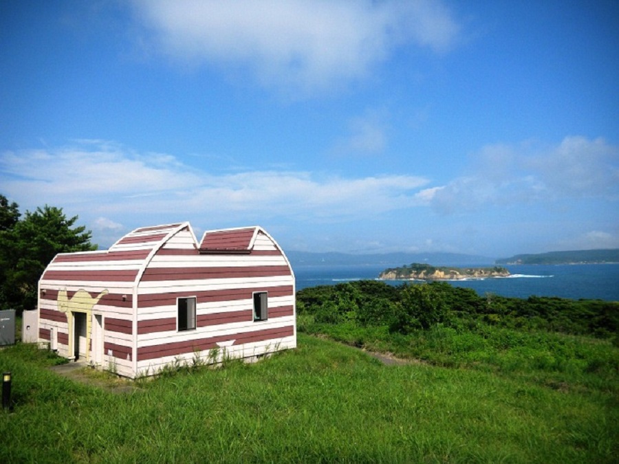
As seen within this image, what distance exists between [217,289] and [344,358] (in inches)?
210

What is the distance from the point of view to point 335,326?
2292cm

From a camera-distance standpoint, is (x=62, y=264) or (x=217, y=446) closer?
(x=217, y=446)

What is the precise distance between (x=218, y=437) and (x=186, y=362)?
6.30 meters

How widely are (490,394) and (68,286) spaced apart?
14.5 metres

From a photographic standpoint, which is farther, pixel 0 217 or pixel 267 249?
pixel 0 217

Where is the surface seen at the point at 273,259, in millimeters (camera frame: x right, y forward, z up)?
(-1451, 16797, -1105)

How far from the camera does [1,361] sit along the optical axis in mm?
12148

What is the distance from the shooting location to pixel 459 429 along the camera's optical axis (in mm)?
8070

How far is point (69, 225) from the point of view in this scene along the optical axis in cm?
2641

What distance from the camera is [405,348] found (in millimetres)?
17672

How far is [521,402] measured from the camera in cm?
995

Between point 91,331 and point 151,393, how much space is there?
210 inches

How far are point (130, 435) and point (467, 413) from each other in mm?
6782

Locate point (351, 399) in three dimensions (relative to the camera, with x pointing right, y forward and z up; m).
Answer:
(0.97, 9.71, -3.88)

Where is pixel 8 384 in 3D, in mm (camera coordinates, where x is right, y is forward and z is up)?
(-6411, 8906, -3253)

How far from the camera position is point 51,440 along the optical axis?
289 inches

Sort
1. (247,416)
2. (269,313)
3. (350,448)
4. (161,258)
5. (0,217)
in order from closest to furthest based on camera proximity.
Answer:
(350,448), (247,416), (161,258), (269,313), (0,217)

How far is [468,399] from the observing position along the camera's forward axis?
32.6 feet

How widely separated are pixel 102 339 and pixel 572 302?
26.7 meters

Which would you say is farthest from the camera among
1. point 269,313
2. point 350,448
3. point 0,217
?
point 0,217

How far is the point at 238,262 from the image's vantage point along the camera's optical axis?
50.4 ft

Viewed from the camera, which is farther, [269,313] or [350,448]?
[269,313]
